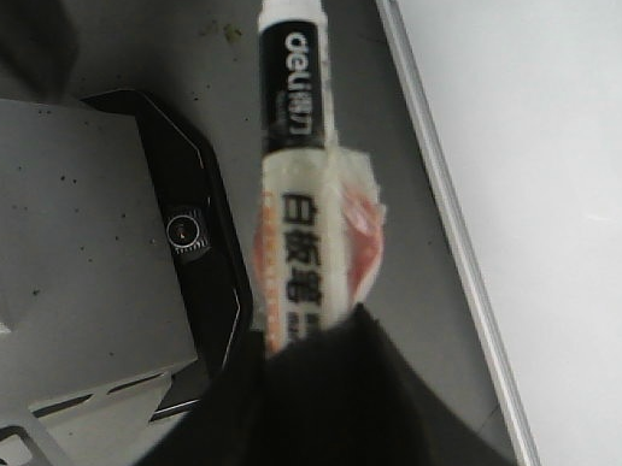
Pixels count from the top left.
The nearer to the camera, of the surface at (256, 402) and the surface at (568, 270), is the surface at (256, 402).
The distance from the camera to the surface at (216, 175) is 1.095 m.
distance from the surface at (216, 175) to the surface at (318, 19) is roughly 0.982 m
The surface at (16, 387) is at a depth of 0.532 m.
